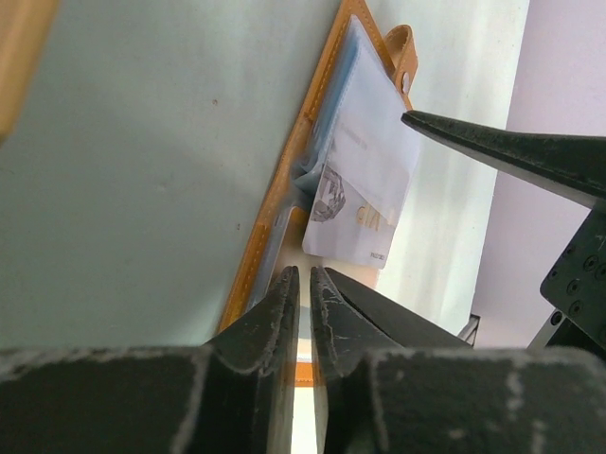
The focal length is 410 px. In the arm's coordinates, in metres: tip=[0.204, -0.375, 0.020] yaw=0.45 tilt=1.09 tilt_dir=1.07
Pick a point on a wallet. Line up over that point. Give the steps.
Wallet: at (273, 251)
Going straight down, the gripper lands at: (302, 276)
Gap right in the picture ≈ -0.002 m
Gap up in the picture ≈ 0.008 m
Picture right, in the arm's axes = (cos(yaw), sin(yaw)) = (cos(0.45), sin(0.45)) = (0.900, 0.435)
Picture up, in the arm's axes = (-sin(yaw), cos(yaw)) = (-0.435, 0.900)
Move = gap right · picture right + gap up · picture up = -0.002 · (0.900, 0.435) + 0.008 · (-0.435, 0.900) = (-0.005, 0.006) m
Target = tip + move = (0.204, -0.375) + (-0.005, 0.006) = (0.199, -0.369) m
Distance to move = √((-0.005)² + 0.006²) = 0.008 m
Already lined up (within 0.02 m)? 0.008 < 0.02, so yes
